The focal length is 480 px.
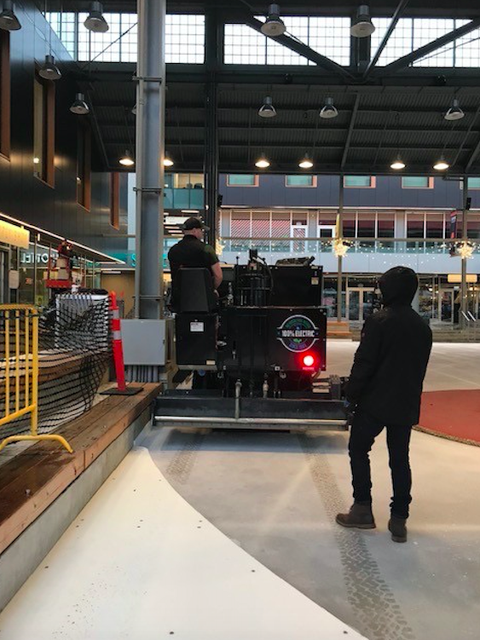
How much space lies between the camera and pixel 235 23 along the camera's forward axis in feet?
43.3

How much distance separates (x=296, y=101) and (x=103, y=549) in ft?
46.9

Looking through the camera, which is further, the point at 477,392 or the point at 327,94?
the point at 327,94

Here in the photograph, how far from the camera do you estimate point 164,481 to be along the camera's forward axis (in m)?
3.68

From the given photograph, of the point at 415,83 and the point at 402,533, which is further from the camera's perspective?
the point at 415,83

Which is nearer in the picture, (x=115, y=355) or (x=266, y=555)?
(x=266, y=555)

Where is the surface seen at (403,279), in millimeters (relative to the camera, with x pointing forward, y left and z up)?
(2873, -976, 239)

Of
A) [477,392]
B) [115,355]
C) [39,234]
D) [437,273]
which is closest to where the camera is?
[115,355]

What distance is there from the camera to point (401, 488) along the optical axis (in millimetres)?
2809

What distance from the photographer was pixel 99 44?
13.7 metres

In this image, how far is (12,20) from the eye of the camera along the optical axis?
9.11m

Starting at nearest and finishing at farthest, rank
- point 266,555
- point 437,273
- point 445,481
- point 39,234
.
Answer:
1. point 266,555
2. point 445,481
3. point 39,234
4. point 437,273

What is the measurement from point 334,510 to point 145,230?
162 inches

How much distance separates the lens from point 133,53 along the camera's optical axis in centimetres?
1353

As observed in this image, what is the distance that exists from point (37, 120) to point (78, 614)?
547 inches

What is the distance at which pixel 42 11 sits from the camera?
12922mm

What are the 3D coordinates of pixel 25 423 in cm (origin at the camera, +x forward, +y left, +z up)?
(455, 203, -98)

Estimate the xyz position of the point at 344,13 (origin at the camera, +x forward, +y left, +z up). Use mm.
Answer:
(12875, -2803, 8204)

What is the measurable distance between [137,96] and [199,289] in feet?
9.61

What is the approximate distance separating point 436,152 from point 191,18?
918 centimetres

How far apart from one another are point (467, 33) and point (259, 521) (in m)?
13.8

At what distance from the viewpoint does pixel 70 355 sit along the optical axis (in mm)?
5676

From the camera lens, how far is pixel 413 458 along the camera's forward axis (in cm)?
441
